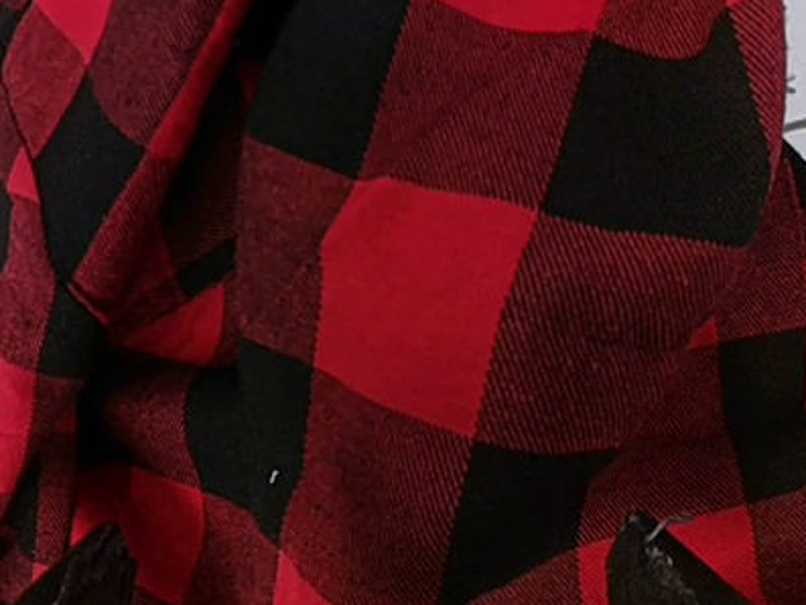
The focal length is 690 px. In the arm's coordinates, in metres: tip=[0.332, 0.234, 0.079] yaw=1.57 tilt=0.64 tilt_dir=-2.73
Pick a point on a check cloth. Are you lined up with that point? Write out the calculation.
Check cloth: pixel (372, 242)
Where the gripper would land if lowered vertically: (400, 520)
Offset right in the image ≈ -0.004 m
Offset up in the image ≈ 0.049 m
Image right, in the arm's axes = (cos(yaw), sin(yaw)) = (cos(1.57), sin(1.57)) = (0.001, 1.000)
Image up, in the arm's axes = (-sin(yaw), cos(yaw)) = (-1.000, 0.001)
Move = offset right · image right + offset up · image up = -0.004 · (0.001, 1.000) + 0.049 · (-1.000, 0.001) = (-0.049, -0.004) m
New position = tip + move = (0.332, 0.234) + (-0.049, -0.004) = (0.283, 0.230) m
Distance to move = √((-0.049)² + (-0.004)²) = 0.049 m
Lined up (within 0.02 m)? 0.049 ≥ 0.02, so no
